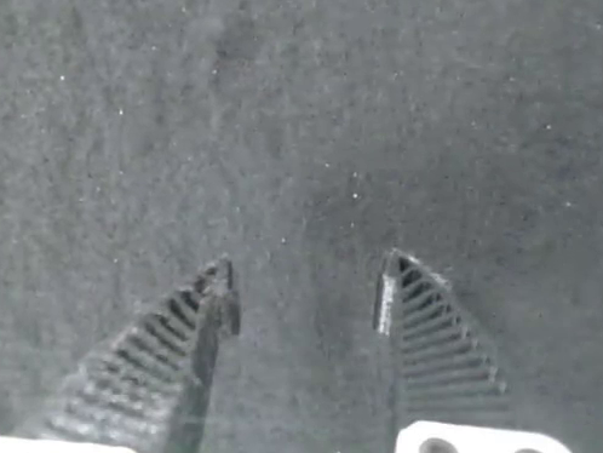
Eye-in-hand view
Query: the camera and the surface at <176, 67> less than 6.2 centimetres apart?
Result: No
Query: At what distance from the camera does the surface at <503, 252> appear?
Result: 14.6 centimetres
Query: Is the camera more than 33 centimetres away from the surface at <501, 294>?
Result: No
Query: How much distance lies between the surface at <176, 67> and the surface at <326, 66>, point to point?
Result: 4.0 centimetres
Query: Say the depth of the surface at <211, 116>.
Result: 14.6 centimetres
